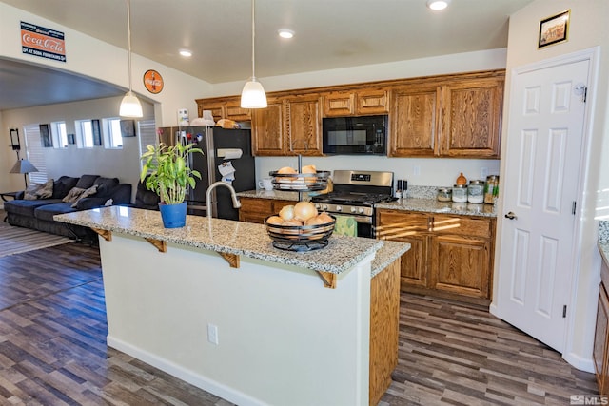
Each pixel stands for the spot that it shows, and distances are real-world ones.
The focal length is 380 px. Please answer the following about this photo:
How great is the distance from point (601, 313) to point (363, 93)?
9.38 feet

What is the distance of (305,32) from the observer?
3521mm

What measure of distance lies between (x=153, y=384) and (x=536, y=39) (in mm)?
3604

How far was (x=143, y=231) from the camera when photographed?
222 cm

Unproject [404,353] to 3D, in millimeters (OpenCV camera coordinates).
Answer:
(727, 1089, 2721)

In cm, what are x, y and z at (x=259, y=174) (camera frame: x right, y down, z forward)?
(-64, -41, 535)

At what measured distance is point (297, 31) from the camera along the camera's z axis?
3.51 metres

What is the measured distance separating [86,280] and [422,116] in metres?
4.14

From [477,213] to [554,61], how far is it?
1.34 metres

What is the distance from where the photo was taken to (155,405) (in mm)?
2215

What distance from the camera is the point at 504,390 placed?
2.29m

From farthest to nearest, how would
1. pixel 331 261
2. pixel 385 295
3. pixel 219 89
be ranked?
pixel 219 89
pixel 385 295
pixel 331 261

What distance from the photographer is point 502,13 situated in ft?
9.72

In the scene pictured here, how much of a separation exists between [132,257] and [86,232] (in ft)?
13.2

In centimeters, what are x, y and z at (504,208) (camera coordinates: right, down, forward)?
(167, 5, 313)

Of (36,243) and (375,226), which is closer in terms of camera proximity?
(375,226)

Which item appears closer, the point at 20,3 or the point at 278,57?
the point at 20,3

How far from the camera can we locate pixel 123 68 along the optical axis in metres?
4.42

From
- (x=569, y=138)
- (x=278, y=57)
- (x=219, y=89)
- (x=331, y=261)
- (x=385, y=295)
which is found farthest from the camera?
(x=219, y=89)

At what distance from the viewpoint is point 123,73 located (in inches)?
174

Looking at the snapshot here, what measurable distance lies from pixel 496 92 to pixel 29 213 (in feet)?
25.5

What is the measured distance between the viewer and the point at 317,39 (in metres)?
3.66

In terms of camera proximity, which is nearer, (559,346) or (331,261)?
(331,261)
